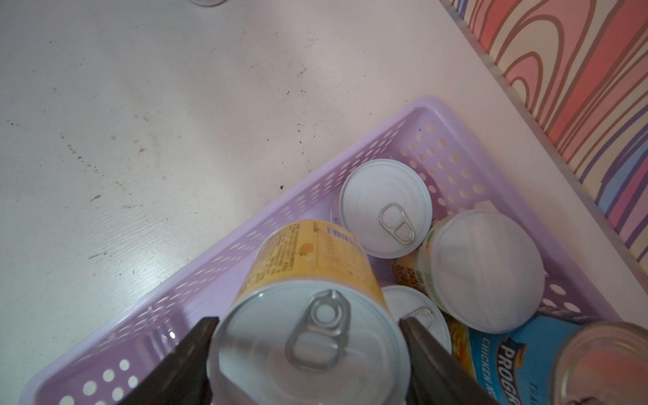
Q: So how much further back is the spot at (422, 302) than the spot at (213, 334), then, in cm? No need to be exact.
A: Around 8 cm
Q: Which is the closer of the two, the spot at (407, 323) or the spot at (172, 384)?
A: The spot at (172, 384)
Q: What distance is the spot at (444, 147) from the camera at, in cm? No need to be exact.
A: Around 19 cm
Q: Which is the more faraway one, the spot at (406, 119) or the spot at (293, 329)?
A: The spot at (406, 119)
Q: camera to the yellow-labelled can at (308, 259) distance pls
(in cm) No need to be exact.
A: Around 10 cm
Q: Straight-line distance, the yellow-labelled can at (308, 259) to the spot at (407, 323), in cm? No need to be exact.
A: Around 5 cm
